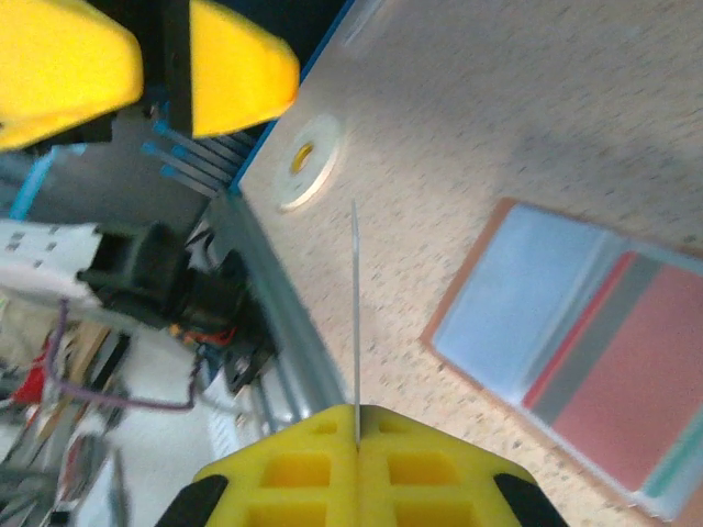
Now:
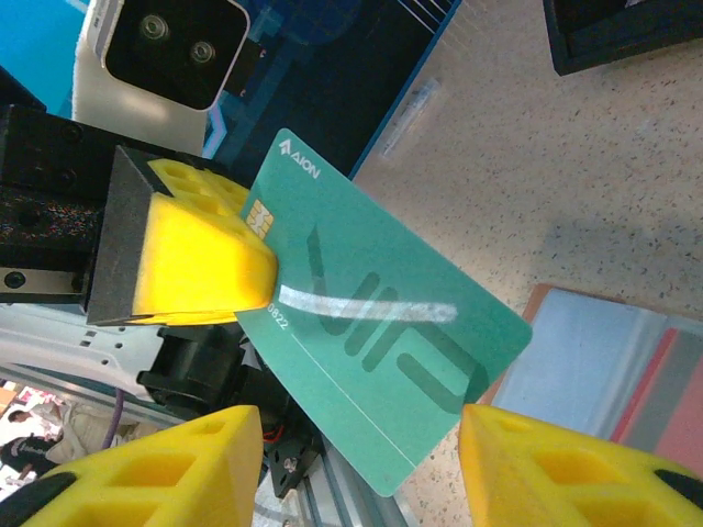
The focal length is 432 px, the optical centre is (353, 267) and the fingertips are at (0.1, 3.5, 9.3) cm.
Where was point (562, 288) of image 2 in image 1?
[527, 203]
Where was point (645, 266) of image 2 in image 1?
[611, 186]
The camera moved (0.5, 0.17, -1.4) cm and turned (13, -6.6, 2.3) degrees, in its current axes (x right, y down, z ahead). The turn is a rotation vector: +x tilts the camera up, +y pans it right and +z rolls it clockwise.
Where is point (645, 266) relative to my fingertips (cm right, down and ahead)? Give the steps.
In image 1: (611, 186)
Lens distortion: small
Without the rotation = (611, 186) rotated by (-13, 6.6, -2.3) degrees = (676, 271)
Shift in x = 676 - 645 = 31 px
Pixels from centre = 676 - 353 = 323 px
Depth = (focal length · move right - pixels from centre · move ahead) / shift = (432 · 0.5 - 323 · (-1.4)) / 31 = (216 - (-452.2)) / 31 = 668.2 / 31 = 21.6 cm
Right of the camera ≈ 14.9 cm
Down from the camera ≈ -0.1 cm
From the fingertips = (right, down, depth) - fingertips = (14.9, -0.1, 21.6) - (0.1, 3.5, 9.3) = (14.8, -3.6, 12.3) cm
Between the fingers? no
